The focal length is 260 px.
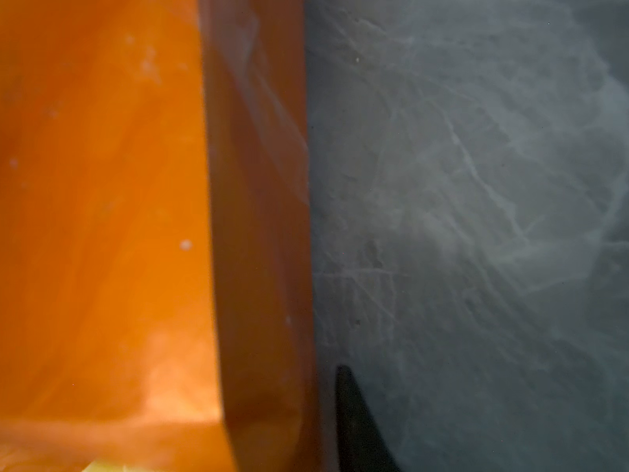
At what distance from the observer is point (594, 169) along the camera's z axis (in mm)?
87

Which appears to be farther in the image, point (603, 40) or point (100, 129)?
point (603, 40)

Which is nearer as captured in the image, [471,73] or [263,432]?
[263,432]

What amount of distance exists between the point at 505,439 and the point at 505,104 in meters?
0.108

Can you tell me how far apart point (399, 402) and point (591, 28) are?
0.140m

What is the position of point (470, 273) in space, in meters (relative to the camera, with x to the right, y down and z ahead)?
(0.056, 0.012, 0.094)

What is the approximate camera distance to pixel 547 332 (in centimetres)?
8.8

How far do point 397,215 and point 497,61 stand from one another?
6.5 cm

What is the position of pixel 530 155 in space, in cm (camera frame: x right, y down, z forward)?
(7.6, -2.6, 9.2)

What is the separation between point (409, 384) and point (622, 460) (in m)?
0.061

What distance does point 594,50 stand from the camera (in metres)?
0.089

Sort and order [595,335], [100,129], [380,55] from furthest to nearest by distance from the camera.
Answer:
[380,55] → [595,335] → [100,129]

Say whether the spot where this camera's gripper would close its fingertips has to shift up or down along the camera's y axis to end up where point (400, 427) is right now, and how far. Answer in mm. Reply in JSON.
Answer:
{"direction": "down", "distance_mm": 17}

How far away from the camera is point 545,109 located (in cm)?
9.2

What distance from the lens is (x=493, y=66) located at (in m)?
0.097

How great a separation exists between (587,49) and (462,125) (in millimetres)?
45

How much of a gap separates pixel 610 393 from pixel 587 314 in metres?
0.022

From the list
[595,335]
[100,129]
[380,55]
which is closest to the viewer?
[100,129]

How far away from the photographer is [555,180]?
0.090m

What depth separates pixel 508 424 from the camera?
89mm

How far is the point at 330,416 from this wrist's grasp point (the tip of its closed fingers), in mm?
21

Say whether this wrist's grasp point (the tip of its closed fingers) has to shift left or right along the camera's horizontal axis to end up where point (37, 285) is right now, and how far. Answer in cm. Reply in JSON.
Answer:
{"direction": "left", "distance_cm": 5.0}

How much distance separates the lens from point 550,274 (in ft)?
0.290

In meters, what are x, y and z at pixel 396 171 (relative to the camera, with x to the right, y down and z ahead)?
(0.032, -0.024, 0.103)

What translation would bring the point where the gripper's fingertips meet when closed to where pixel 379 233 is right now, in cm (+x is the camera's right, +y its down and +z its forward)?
(2.6, -4.9, 0.8)

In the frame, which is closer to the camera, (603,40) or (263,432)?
(263,432)

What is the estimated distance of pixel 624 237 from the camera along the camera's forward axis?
0.275 feet
